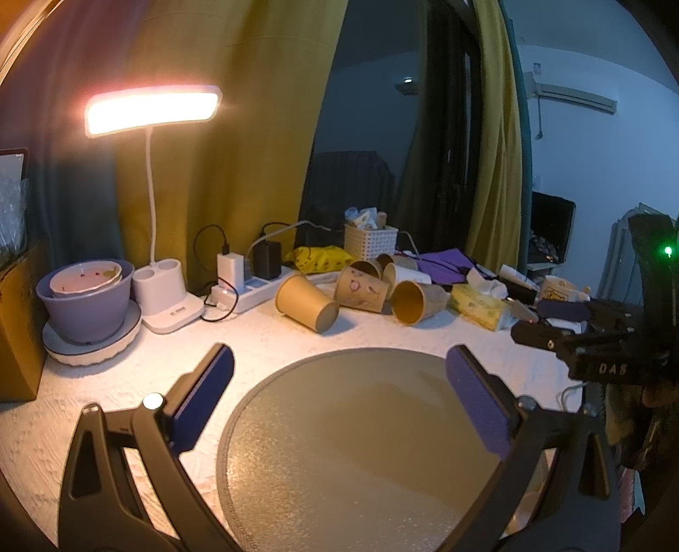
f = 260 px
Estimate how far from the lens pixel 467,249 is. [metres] Somewhere near 1.122 metres.
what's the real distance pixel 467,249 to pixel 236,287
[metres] Around 1.068 metres.
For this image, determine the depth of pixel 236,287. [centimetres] Pixel 236,287 sits about 41.3 centimetres away.
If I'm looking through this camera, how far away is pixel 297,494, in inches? Somewhere near 5.6 inches.
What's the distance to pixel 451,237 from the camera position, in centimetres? 115.2 centimetres.
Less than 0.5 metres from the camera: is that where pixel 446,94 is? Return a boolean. false
